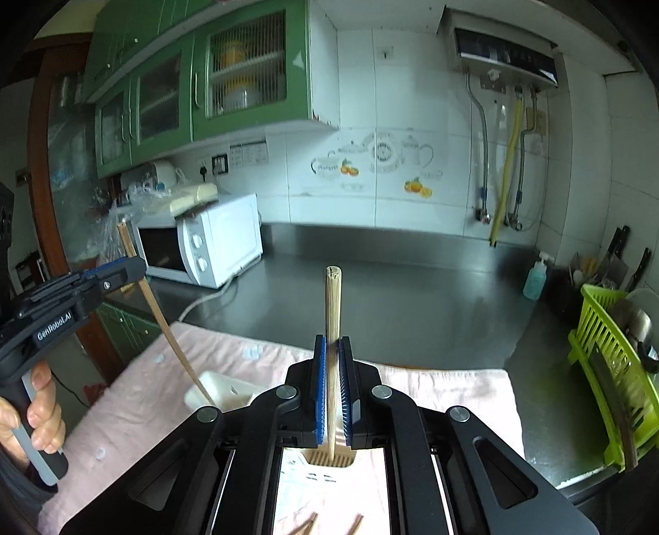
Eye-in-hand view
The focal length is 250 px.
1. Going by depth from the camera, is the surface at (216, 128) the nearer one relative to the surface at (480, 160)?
Yes
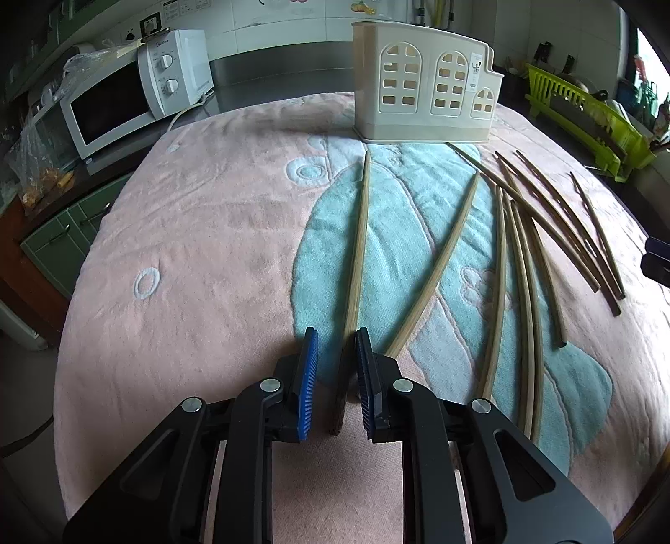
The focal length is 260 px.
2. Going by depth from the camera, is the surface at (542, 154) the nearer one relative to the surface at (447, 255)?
No
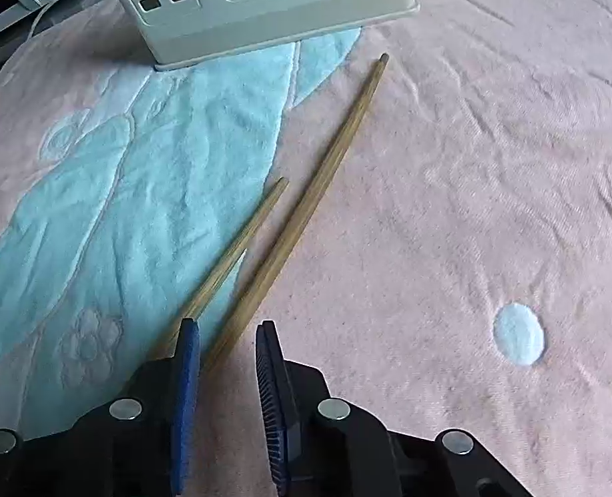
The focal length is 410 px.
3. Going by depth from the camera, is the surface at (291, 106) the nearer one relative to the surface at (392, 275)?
No
